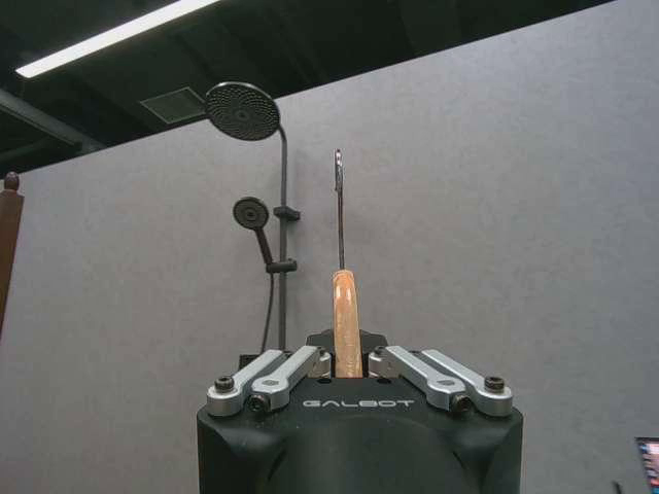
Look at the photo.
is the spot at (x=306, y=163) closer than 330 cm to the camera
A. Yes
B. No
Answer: A. Yes
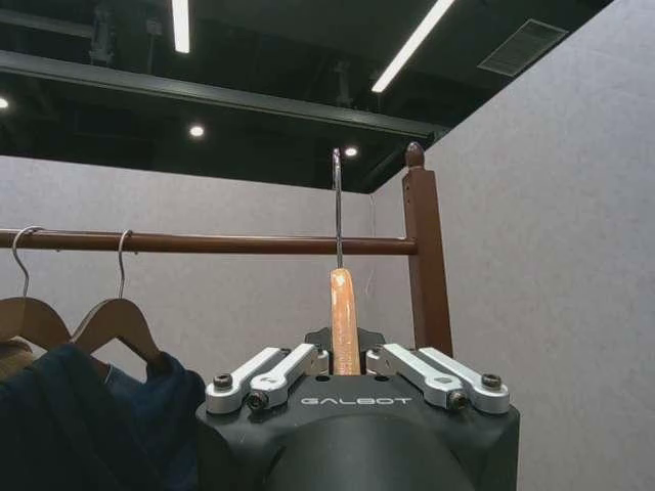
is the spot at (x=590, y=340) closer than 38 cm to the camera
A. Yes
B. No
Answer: B. No
